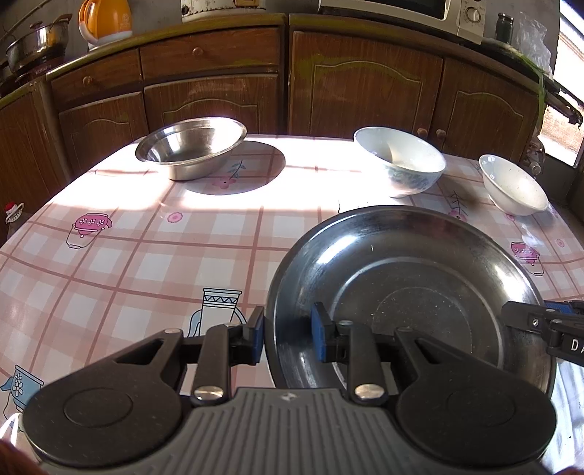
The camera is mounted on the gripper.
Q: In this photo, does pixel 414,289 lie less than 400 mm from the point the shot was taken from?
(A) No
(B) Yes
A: B
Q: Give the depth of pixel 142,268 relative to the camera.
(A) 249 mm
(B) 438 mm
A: A
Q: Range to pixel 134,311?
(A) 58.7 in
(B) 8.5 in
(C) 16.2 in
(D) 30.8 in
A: B
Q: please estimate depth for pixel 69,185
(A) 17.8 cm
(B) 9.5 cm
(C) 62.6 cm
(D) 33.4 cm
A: D
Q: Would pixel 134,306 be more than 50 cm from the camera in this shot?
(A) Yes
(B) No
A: B
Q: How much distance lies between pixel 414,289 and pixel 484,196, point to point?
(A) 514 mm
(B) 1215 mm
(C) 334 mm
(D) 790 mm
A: C
